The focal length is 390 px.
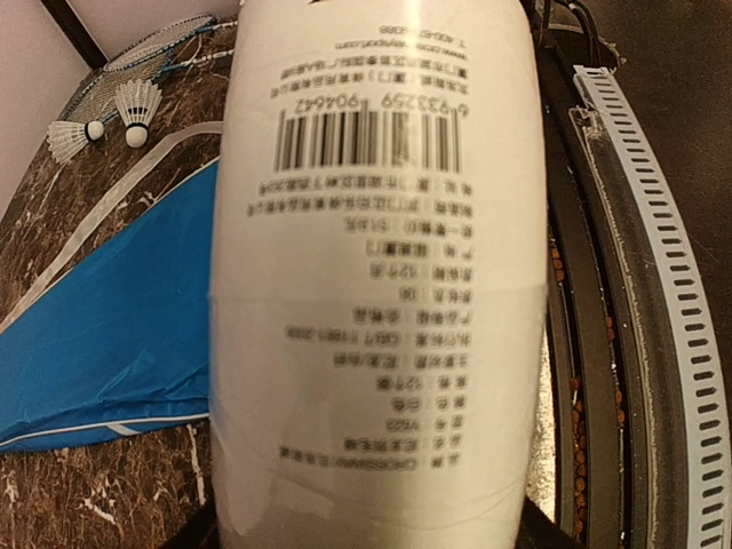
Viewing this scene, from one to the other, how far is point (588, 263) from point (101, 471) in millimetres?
390

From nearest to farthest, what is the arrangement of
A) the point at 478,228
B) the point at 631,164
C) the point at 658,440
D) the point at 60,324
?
the point at 478,228
the point at 658,440
the point at 631,164
the point at 60,324

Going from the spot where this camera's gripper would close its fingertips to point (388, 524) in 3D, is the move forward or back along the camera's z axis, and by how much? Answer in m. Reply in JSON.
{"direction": "back", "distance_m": 0.050}

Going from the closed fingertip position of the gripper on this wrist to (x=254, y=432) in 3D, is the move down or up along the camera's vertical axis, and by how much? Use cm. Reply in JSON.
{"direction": "up", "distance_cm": 3.4}

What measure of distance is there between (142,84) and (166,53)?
0.579 feet

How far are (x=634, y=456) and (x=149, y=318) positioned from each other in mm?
339

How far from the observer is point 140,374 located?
0.245 metres

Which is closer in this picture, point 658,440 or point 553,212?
point 658,440

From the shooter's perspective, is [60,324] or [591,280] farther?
[60,324]

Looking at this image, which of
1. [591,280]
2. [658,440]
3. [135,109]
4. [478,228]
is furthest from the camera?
[135,109]

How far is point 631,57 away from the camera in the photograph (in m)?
0.305

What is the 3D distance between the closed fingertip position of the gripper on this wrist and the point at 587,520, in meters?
0.056

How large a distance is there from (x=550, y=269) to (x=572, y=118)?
5.79 inches

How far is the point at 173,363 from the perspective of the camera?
24.6cm

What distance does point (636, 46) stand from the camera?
31.2 cm

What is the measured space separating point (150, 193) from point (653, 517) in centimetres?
48.3

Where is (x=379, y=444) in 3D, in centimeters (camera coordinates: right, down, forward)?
(0.3, 1.9, 4.2)

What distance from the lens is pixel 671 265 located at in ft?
0.696

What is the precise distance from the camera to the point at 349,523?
0.141 ft

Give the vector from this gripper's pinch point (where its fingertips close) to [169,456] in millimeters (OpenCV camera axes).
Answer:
(-132, 72, 140)

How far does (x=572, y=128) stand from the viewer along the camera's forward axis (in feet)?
0.912

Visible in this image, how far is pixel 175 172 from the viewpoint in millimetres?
358

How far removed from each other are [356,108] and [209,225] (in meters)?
0.275

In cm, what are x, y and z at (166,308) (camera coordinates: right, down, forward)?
(-14.0, 2.4, 26.7)

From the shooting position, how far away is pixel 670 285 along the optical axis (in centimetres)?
20.7

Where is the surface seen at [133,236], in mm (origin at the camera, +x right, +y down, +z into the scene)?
(-190, -34, 297)

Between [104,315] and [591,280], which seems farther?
[104,315]
